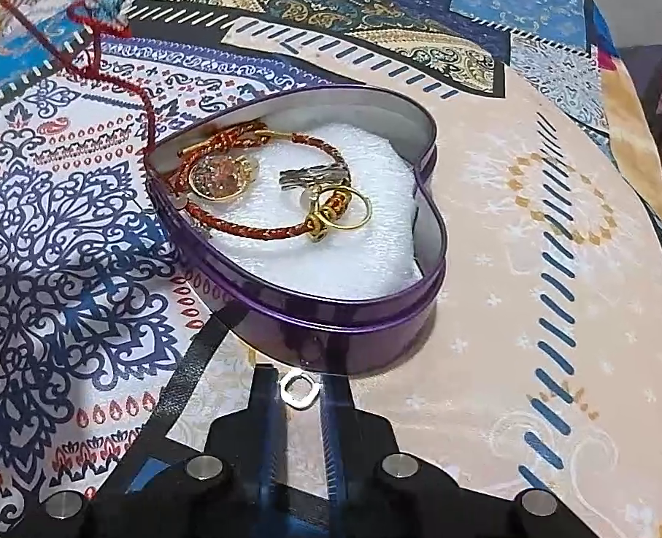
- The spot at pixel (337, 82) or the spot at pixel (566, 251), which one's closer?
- The spot at pixel (566, 251), it seems.
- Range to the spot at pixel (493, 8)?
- Roughly 492 mm from the viewpoint.
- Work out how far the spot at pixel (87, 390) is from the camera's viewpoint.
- Around 113 mm.
